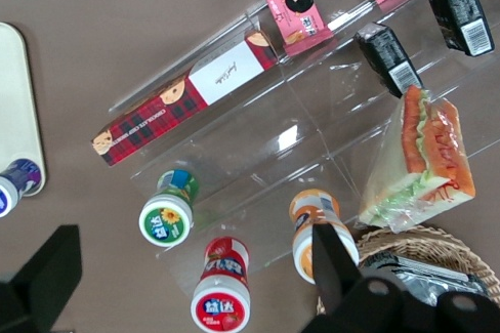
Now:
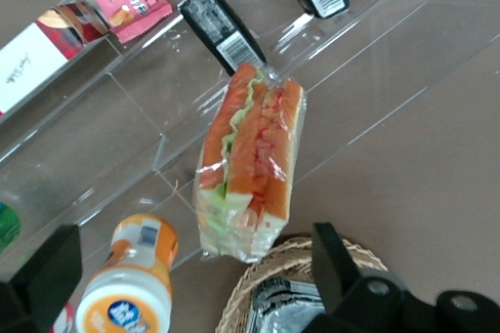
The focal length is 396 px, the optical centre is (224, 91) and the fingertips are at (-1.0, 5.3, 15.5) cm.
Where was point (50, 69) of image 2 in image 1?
[250, 75]
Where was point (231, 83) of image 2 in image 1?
[405, 100]
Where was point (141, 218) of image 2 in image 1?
[317, 192]
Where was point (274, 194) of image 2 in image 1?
[463, 179]
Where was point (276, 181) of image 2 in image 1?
[461, 171]
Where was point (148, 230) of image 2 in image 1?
[324, 200]
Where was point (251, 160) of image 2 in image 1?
[439, 156]
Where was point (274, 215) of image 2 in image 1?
[466, 193]
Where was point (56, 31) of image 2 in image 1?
[259, 48]
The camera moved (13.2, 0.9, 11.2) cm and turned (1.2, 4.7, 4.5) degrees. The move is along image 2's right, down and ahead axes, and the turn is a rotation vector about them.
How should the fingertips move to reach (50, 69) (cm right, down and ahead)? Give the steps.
Match in image 1: (250, 75)
Lens distortion: small
With the camera's turn undone = (250, 75) rotated by (-1.2, -4.7, -4.5) degrees = (216, 83)
Shift in x = 216 - 50 = 166 px
Pixels from centre = 216 - 224 = -8 px
Depth = (focal length * move right - pixels from centre * move ahead) / shift = (396 * 13.2 - (-8) * 11.2) / 166 = (5227.2 - (-89.6)) / 166 = 5316.8 / 166 = 32.0 cm
Right of the camera = (x - centre x) * depth / focal length = (50 - 224) * 32.0 / 396 = -14.1 cm
Down from the camera = (y - centre y) * depth / focal length = (69 - 91) * 32.0 / 396 = -1.8 cm
Offset = (right, down, depth) - fingertips = (-14.1, -1.8, 32.0) - (-1.0, 5.3, 15.5) = (-13.1, -7.1, 16.5) cm
Would closing now pinch that exact spot? no
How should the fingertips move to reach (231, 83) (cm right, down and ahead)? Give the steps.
Match in image 1: (405, 100)
Lens distortion: small
With the camera's turn undone = (405, 100) rotated by (-1.2, -4.7, -4.5) degrees = (368, 95)
Shift in x = 368 - 231 = 137 px
Pixels from centre = 368 - 224 = 144 px
Depth = (focal length * move right - pixels from centre * move ahead) / shift = (396 * 13.2 - 144 * 11.2) / 137 = (5227.2 - 1612.8) / 137 = 3614.4 / 137 = 26.4 cm
Right of the camera = (x - centre x) * depth / focal length = (231 - 224) * 26.4 / 396 = 0.5 cm
Down from the camera = (y - centre y) * depth / focal length = (83 - 91) * 26.4 / 396 = -0.5 cm
Offset = (right, down, depth) - fingertips = (0.5, -0.5, 26.4) - (-1.0, 5.3, 15.5) = (1.5, -5.8, 10.9) cm
Would closing now pinch that exact spot? no
